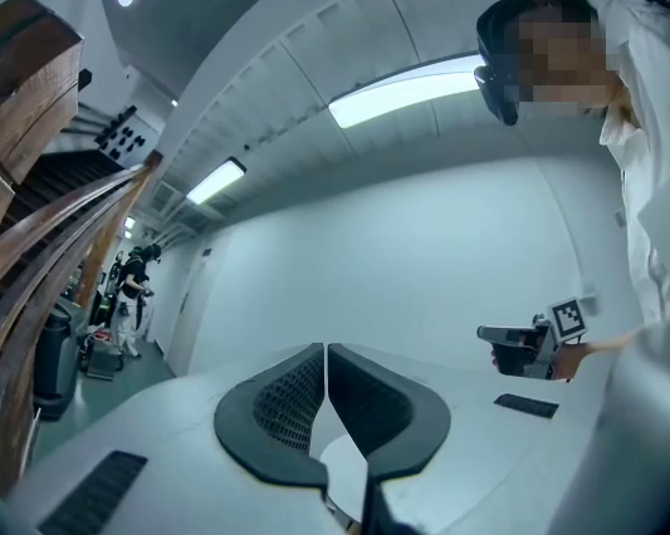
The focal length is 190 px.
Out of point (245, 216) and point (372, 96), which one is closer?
point (372, 96)

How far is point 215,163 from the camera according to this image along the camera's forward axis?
1783 mm

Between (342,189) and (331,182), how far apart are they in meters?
0.18

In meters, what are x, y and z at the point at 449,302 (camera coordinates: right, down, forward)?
(0.543, 0.170, 0.838)

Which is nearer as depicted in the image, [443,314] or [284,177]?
[443,314]

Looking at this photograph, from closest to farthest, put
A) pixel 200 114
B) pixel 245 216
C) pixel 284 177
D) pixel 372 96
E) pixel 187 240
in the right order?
1. pixel 372 96
2. pixel 200 114
3. pixel 284 177
4. pixel 245 216
5. pixel 187 240

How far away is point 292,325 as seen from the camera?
1.23m

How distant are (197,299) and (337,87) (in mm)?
2679

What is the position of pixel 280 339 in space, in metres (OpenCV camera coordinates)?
(-0.361, 0.497, 1.230)

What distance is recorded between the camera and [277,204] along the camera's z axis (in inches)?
75.94

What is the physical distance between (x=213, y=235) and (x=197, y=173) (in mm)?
979

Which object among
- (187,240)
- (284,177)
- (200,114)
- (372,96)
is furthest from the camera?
(187,240)

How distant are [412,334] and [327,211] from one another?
3.525 feet

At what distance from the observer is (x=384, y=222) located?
1179 millimetres

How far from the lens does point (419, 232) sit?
1037mm

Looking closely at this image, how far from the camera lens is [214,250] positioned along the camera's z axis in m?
2.33

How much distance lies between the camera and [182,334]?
1996 millimetres

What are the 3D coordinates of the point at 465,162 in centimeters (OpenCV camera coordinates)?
(87.7, -67.4, 101.9)

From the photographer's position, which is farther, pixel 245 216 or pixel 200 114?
pixel 245 216

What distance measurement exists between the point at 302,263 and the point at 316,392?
1330mm

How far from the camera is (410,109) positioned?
3.522 feet

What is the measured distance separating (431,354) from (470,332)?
0.20m

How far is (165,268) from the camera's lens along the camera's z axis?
367.5 centimetres
